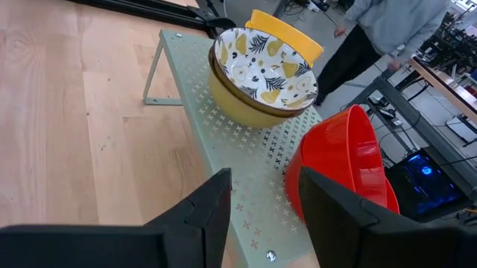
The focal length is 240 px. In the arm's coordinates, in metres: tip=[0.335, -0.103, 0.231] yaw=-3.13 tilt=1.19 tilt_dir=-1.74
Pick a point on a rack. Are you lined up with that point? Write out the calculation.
Rack: pixel (246, 186)
Spot straight below the gripper: below the picture
Error right in the picture ≈ 0.040 m
Error up in the picture ≈ 0.066 m
Picture right, in the arm's axes = (cos(yaw), sin(yaw)) = (cos(-3.13), sin(-3.13)) = (-1.000, -0.012)
Picture up, in the arm's axes = (-sin(yaw), cos(yaw)) = (0.012, -1.000)
Move = error right × picture right + error up × picture up = 0.040 × (-1.000, -0.012) + 0.066 × (0.012, -1.000) = (-0.039, -0.066) m
Goal = tip + move = (0.335, -0.103) + (-0.039, -0.066) = (0.296, -0.169) m
Distance to move = √((-0.039)² + (-0.066)²) = 0.077 m
Lined up (within 0.02 m)? 0.077 ≥ 0.02, so no
